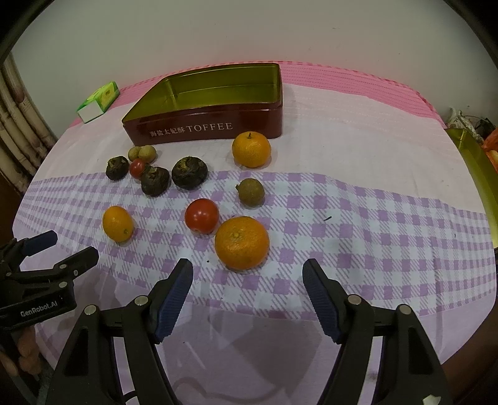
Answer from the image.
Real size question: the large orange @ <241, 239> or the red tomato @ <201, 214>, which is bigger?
large orange

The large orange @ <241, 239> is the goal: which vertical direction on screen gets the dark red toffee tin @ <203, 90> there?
down

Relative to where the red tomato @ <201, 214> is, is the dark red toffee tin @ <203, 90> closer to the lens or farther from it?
farther

